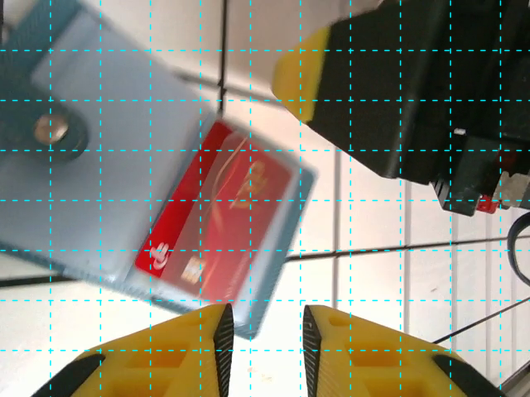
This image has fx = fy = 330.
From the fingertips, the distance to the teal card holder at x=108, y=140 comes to 4.3 in.
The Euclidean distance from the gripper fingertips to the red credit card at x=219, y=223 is 3.1 in.
